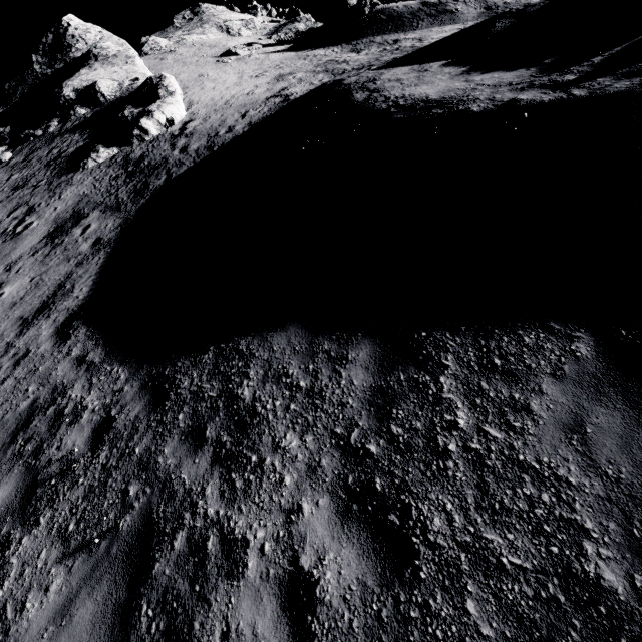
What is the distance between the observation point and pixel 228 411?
4578mm

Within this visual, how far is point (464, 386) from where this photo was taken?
385 cm

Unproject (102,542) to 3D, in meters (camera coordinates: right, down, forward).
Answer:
(-2.67, 2.71, 3.93)

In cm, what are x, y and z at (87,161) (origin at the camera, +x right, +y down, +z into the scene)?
(-1349, -925, 1856)

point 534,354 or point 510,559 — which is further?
point 534,354

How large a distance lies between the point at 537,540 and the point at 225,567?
303 centimetres

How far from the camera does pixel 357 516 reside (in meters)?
3.35

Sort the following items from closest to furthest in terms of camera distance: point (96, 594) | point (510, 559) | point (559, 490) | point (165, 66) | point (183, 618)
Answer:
1. point (510, 559)
2. point (559, 490)
3. point (183, 618)
4. point (96, 594)
5. point (165, 66)

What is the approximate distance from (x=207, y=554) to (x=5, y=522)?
3360mm

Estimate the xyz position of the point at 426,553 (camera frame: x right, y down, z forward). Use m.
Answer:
(0.99, 2.16, 2.99)

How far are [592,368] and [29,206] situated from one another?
75.6ft

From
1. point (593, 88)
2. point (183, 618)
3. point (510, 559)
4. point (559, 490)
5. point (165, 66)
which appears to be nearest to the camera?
point (510, 559)

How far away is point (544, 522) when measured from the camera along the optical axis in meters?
2.88

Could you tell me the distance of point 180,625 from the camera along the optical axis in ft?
10.4

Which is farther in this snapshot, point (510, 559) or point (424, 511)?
point (424, 511)

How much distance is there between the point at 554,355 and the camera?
3.76m

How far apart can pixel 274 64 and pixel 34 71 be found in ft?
99.5

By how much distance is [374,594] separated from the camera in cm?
292

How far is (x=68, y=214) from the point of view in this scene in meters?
14.5

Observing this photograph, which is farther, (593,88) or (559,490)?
(593,88)

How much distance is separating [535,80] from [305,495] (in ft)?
30.3

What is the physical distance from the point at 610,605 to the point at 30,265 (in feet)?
53.1

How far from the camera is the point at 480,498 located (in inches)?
123
